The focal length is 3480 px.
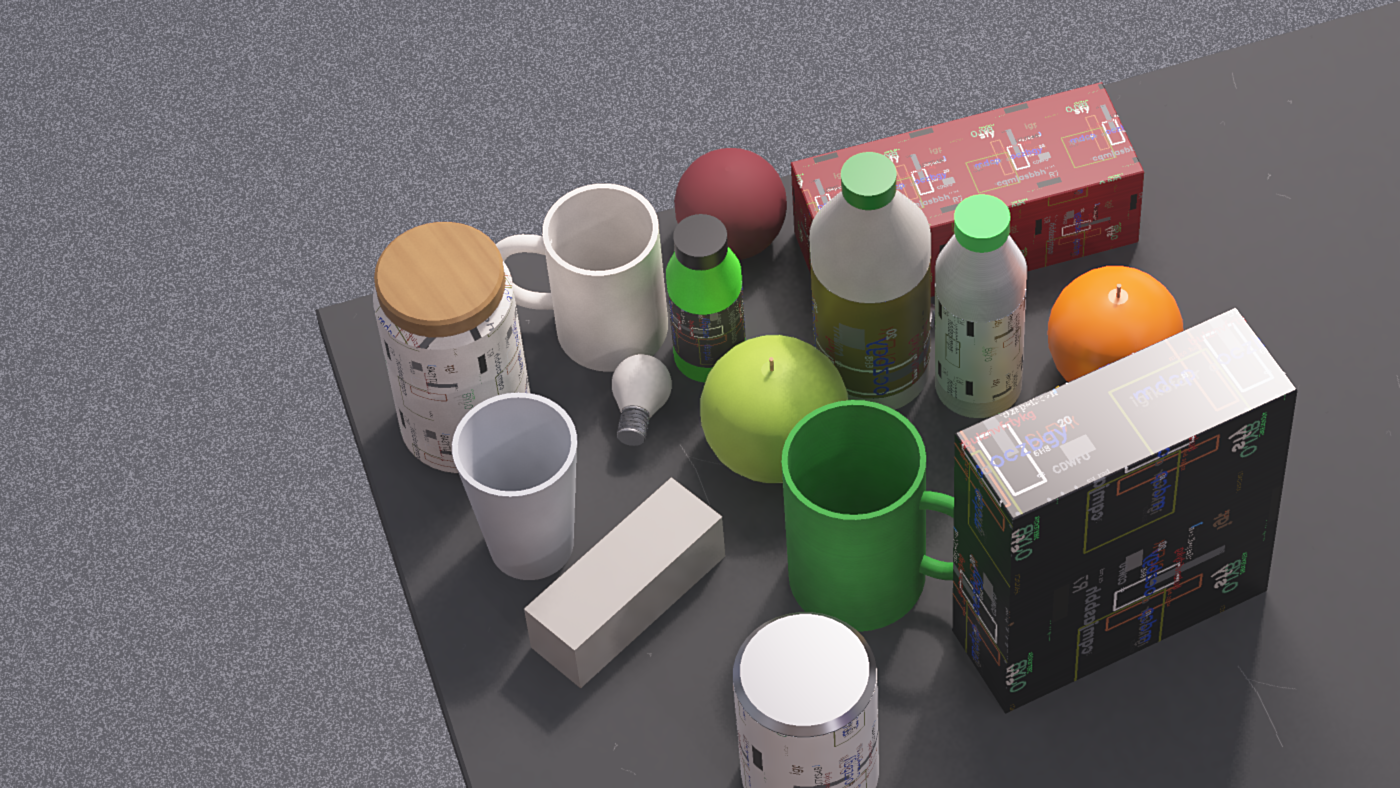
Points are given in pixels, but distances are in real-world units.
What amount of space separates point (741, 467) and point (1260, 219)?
0.36 meters

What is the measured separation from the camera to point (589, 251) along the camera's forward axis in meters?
2.04

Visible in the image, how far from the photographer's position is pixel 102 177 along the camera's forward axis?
330.5 cm

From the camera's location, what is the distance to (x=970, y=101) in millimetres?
3302

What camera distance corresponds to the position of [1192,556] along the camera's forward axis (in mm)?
1850

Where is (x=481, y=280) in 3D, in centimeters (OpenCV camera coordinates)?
(-11.9, -6.2, 189.2)

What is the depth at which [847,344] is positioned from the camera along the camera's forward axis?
1.96 meters

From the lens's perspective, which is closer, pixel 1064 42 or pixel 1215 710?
pixel 1215 710

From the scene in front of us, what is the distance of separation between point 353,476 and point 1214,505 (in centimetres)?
139.9

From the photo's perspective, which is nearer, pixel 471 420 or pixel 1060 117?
pixel 471 420

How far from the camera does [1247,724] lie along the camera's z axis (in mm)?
1876

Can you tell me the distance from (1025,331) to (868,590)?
0.23 m

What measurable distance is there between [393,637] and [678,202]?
3.390ft

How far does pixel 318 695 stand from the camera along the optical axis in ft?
9.72

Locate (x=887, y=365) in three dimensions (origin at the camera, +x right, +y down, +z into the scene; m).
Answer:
(0.106, -0.016, 1.969)

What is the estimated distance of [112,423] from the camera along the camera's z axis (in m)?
3.14

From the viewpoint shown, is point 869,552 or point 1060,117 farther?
point 1060,117

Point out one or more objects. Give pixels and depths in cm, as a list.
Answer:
- mug (591, 296): 197.4 cm
- bulb (639, 395): 198.8 cm
